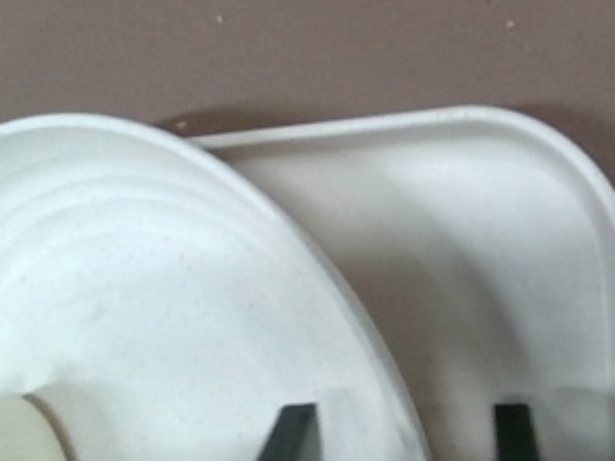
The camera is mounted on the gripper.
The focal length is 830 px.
Seen from the camera, the plate at (154, 252) lies at a depth of 0.208 meters.
Along the depth axis, the surface at (188, 86) lies beyond the surface at (300, 278) by 0.031 meters.
Looking through the camera, the surface at (135, 323) is about 0.214 meters away.
Measured point to point, the surface at (135, 323) and the surface at (188, 86) are 0.060 meters apart.
Looking through the camera, the surface at (372, 205) is about 0.184 meters away.
The distance from the plate at (154, 252) to the tray at (496, 252) is 0.084 meters.
The estimated distance from the surface at (300, 278) to the surface at (389, 71) is 0.050 meters.
